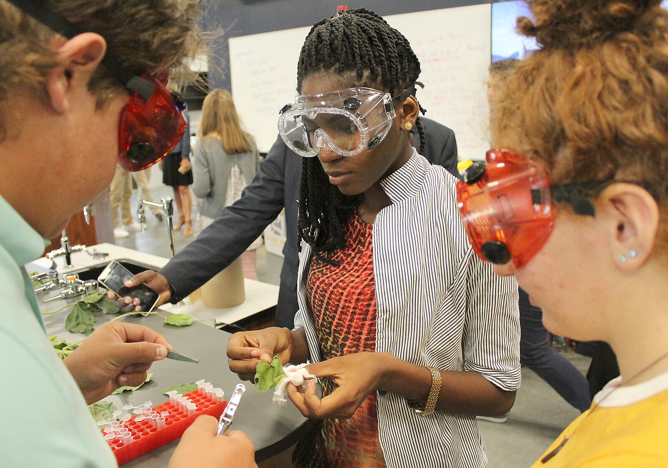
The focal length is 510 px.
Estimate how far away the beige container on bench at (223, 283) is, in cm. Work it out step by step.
Edge pixels: (191, 301), (242, 262)
Physical span ≈ 34.3 cm
Apparent span = √((242 - 191)² + (301 - 262)²) = 64 px
Distance from the camera = focal length · physical span / apparent span = 510 · 34.3 / 64 = 273.3 cm
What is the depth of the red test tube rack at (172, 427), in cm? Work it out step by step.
Edge pixels: (113, 451), (224, 400)
Physical span ≈ 31.8 cm
Apparent span = √((224 - 113)² + (451 - 400)²) = 122 px
Distance from the camera = focal length · physical span / apparent span = 510 · 31.8 / 122 = 132.9 cm
